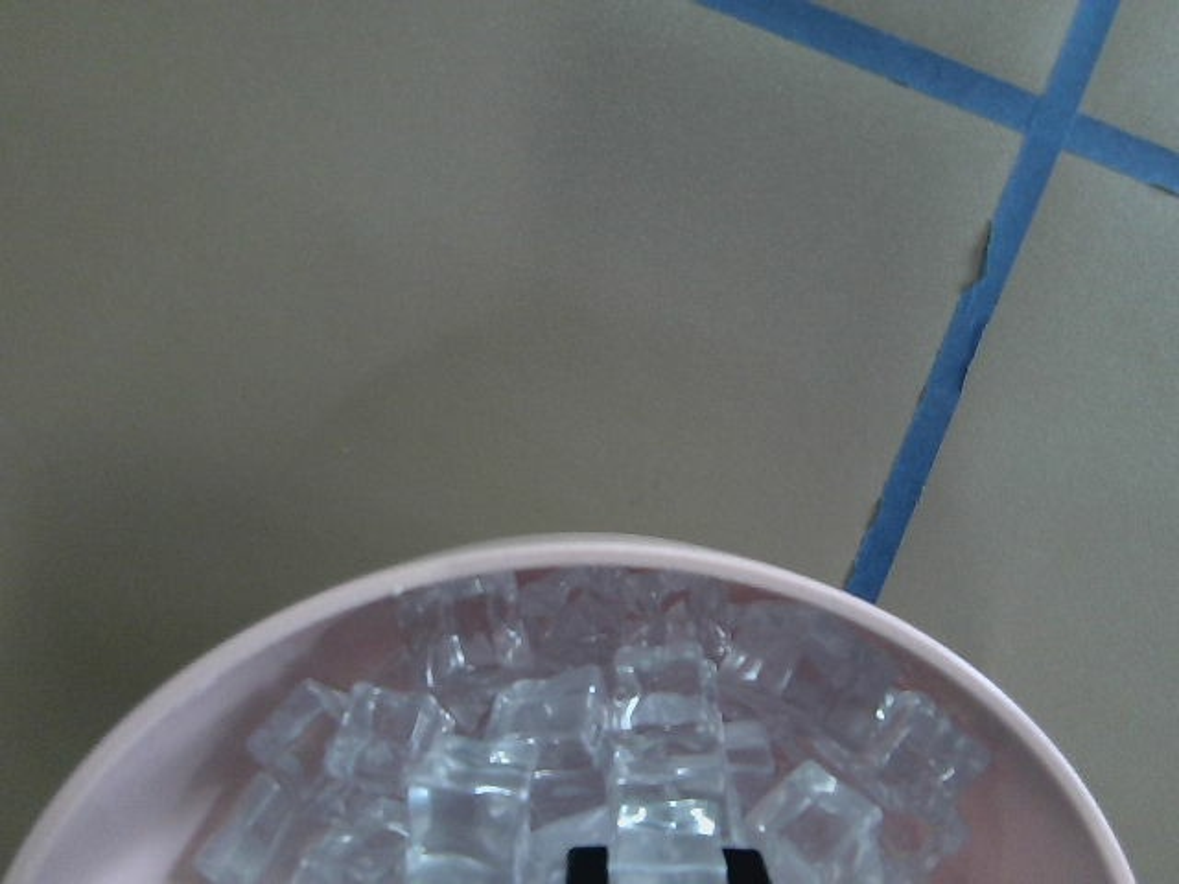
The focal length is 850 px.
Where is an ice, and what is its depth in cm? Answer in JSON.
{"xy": [468, 787], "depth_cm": 16.8}
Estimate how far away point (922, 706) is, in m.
0.17
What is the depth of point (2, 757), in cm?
22.8
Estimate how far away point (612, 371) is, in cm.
22.3
